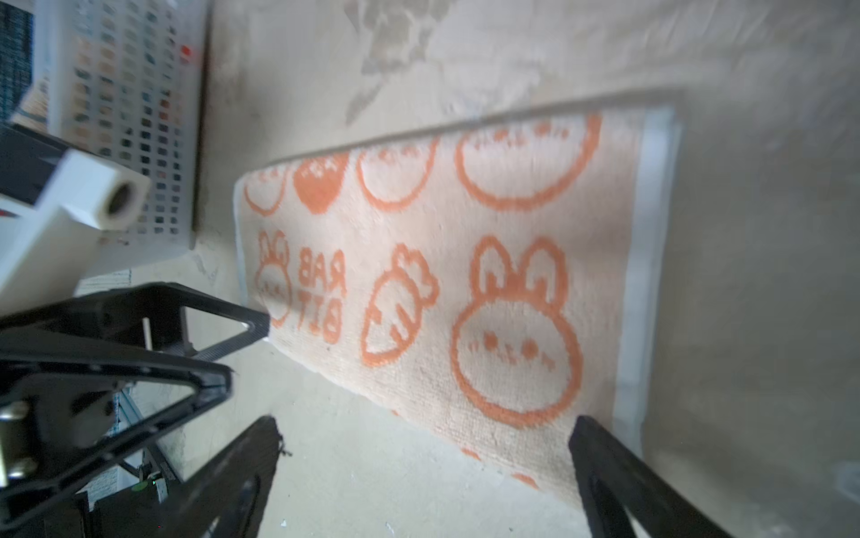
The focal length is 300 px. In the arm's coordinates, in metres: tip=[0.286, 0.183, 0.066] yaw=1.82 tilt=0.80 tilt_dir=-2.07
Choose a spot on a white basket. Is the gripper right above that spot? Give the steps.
White basket: at (121, 54)
Going straight down, the gripper lands at: (476, 400)
Offset right in the image: about -0.295 m
Offset up in the image: about 0.224 m
Image right, in the arm's axes = (cos(yaw), sin(yaw)) = (cos(1.82), sin(1.82)) = (-0.247, 0.969)
Image up, in the arm's axes = (-sin(yaw), cos(yaw)) = (-0.969, -0.247)
Move = offset right * image right + offset up * image up = -0.295 * (-0.247, 0.969) + 0.224 * (-0.969, -0.247) = (-0.144, -0.341) m
Goal = tip + move = (0.286, 0.183) + (-0.144, -0.341) = (0.142, -0.158) m
Length of the move = sqrt((-0.144)^2 + (-0.341)^2) = 0.370 m
Lined up (within 0.02 m)? 0.370 >= 0.02, so no
